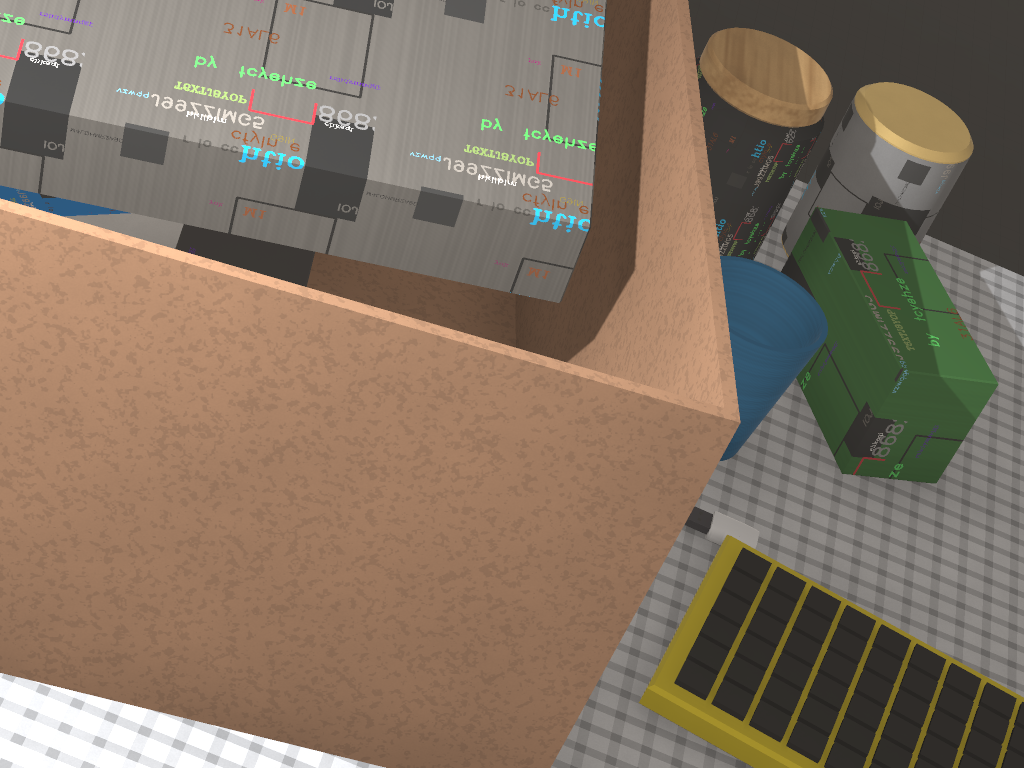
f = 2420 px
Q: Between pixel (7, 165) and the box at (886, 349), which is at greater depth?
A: The box at (886, 349)
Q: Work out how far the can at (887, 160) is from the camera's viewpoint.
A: 1.35 metres
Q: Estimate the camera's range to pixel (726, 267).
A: 1.24 metres
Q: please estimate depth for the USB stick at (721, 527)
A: 1.19 metres
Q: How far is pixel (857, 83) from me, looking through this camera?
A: 3.71 metres
